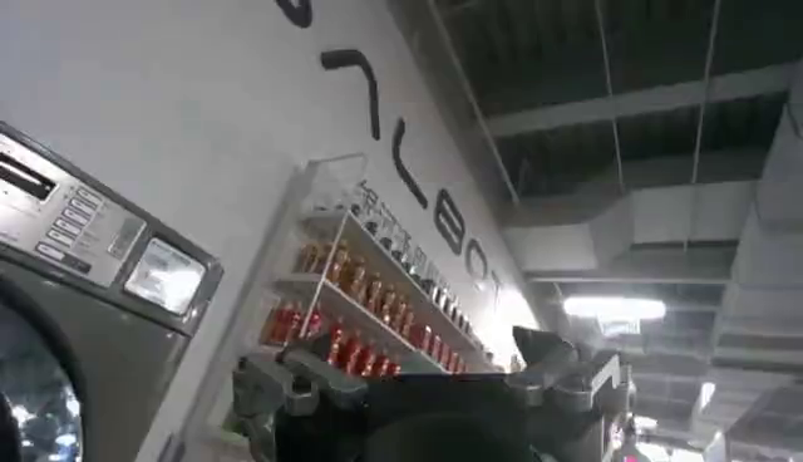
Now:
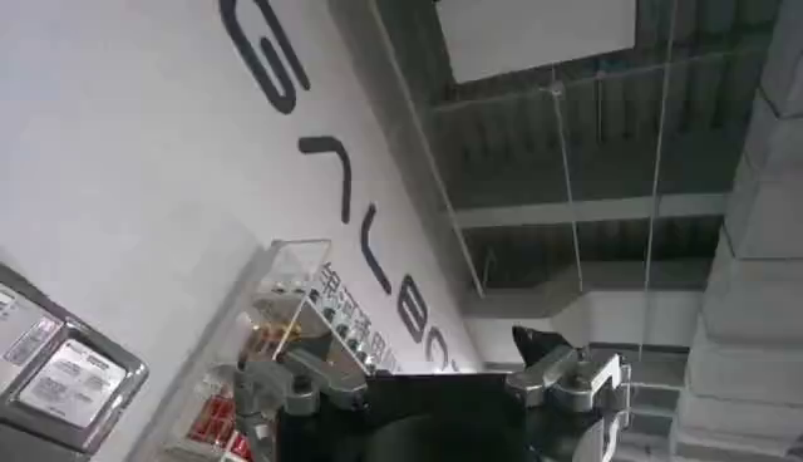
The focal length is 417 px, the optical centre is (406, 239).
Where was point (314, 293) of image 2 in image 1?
[355, 207]
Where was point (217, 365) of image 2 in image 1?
[274, 281]
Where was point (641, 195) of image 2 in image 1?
[691, 79]
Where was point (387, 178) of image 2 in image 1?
[413, 90]
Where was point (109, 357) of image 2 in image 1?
[189, 254]
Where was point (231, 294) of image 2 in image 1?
[276, 216]
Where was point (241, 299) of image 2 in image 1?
[286, 220]
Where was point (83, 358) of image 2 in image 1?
[168, 254]
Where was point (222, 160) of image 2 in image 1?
[248, 82]
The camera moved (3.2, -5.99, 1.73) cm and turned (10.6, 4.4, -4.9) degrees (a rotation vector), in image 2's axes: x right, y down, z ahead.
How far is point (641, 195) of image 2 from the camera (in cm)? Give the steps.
Same point in image 1: (691, 79)
Lens distortion: small
Corrected for the turn = (691, 79) rotated by (-10.6, -4.4, 4.9) degrees = (643, 189)
Parallax in y = 189 - 195 = -6 px, too small to triangulate
Depth by eye ≈ 322.2 cm
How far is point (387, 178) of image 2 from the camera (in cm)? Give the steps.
Same point in image 1: (413, 90)
Lens distortion: small
Corrected for the turn = (413, 90) rotated by (-10.6, -4.4, 4.9) degrees = (390, 172)
Parallax in y = 172 - 178 = -6 px, too small to triangulate
Depth by eye ≈ 344.9 cm
